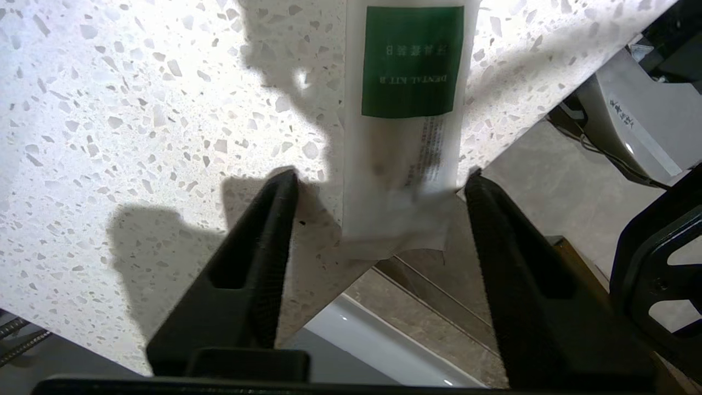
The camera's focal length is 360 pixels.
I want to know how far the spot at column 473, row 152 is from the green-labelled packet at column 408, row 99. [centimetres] Around 3.6 cm
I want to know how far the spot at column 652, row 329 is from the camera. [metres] Around 0.181 m
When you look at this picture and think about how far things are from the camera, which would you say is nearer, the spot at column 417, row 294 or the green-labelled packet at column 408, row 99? The green-labelled packet at column 408, row 99
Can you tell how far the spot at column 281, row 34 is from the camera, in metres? Around 0.105 m
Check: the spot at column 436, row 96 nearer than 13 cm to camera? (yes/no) Yes
